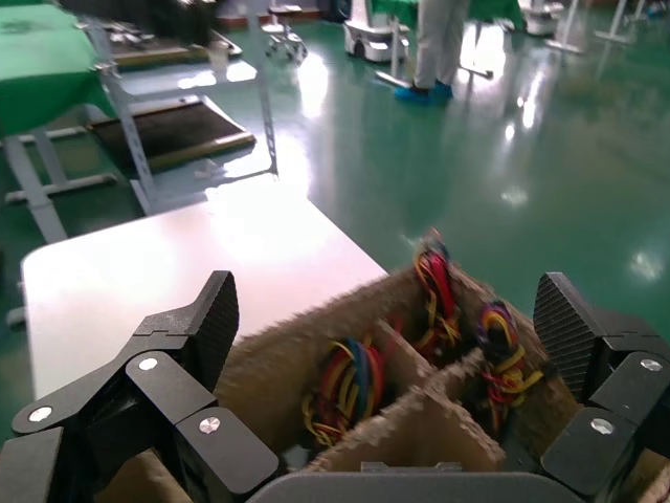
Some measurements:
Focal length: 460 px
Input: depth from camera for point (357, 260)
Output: That's 34.3 inches.
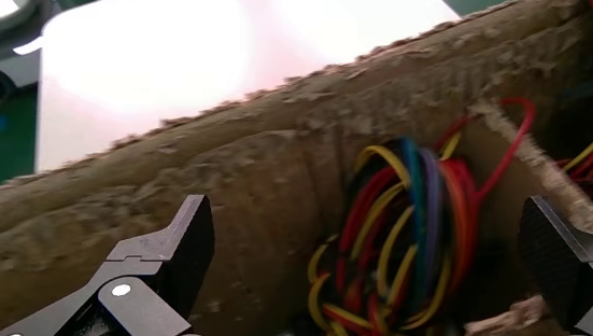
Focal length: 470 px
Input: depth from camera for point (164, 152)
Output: That's 6.7 inches.
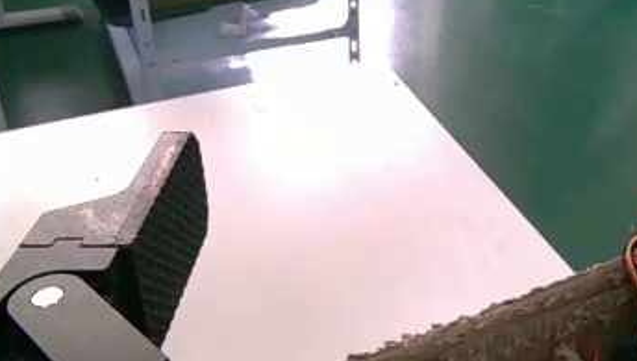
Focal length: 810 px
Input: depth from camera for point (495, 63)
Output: That's 92.0 inches.
